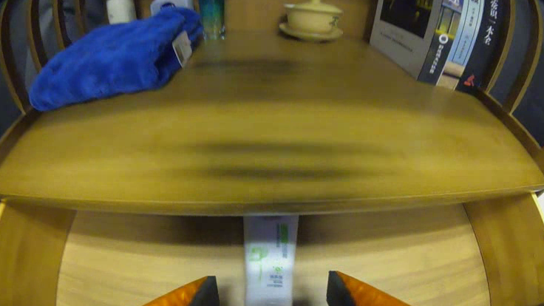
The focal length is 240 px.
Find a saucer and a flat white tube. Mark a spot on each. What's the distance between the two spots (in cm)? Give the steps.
Saucer: pixel (311, 35), depth ≈ 26.5 cm
Flat white tube: pixel (271, 271), depth ≈ 18.8 cm
Offset across the image ≈ 31.8 cm
Depth offset = 26.5 − 18.8 = 7.7 cm
Distance = √(offset across the image² + depth offset²) = √(31.8² + 7.7²) = 32.7 cm
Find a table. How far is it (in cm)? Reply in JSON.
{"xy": [267, 153], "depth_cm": 13.6}
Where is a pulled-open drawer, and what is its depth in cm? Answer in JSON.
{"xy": [126, 258], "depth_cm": 20.6}
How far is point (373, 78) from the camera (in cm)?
21.3
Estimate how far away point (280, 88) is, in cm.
18.7
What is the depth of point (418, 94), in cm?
20.1
